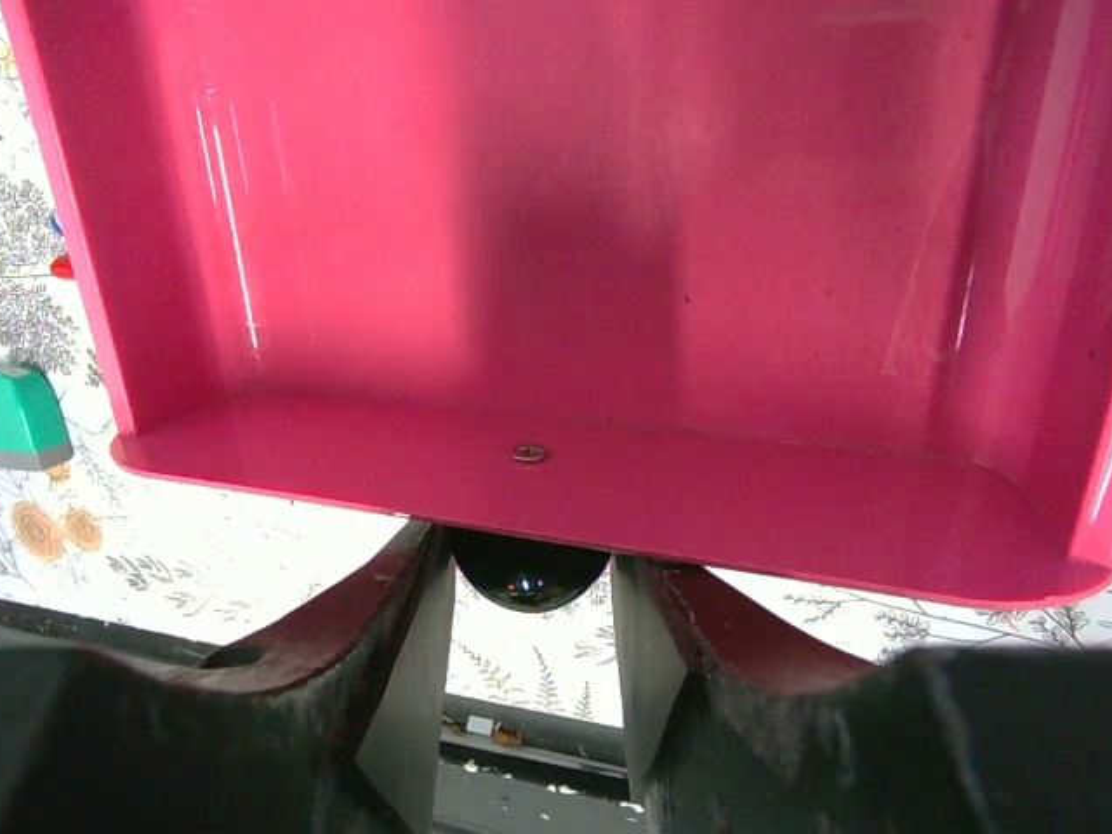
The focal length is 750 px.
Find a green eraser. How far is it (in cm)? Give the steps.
Location: (11, 395)
Opposite edges: (2, 368), (32, 469)
Size in pixels = √((32 - 2)² + (469 - 368)²) = 105 px
Physical size ≈ 5.4 cm
Distance = focal length × physical size / size in pixels = 750 × 5.4 / 105 = 38.6 cm
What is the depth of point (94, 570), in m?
0.433
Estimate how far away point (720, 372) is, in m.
0.145
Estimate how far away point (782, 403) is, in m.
0.143
